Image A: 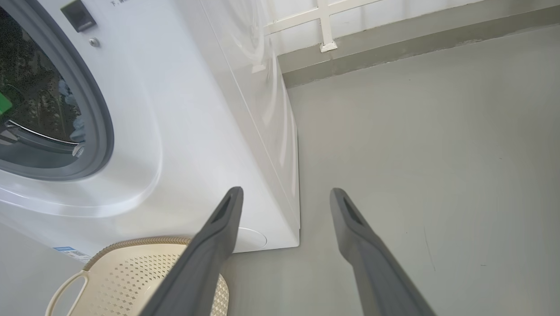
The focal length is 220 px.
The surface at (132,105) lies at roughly 22.9 centimeters from the camera.
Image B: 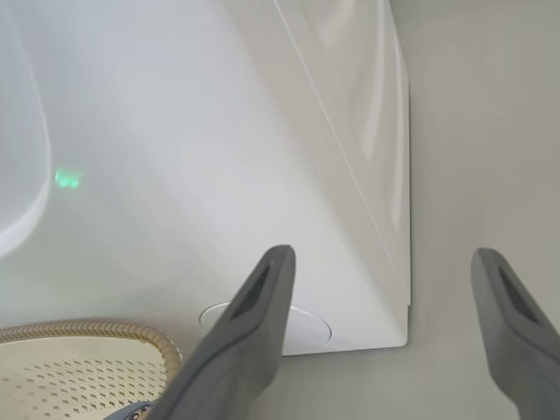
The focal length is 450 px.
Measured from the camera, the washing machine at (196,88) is 18.6 centimeters away.
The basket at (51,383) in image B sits 45.7 centimeters from the camera.
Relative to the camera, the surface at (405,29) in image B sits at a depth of 68.2 centimeters.
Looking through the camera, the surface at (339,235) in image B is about 24.6 centimeters away.
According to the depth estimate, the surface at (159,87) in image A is 19.7 centimeters from the camera.
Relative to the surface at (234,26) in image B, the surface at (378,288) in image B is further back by 12.2 centimeters.
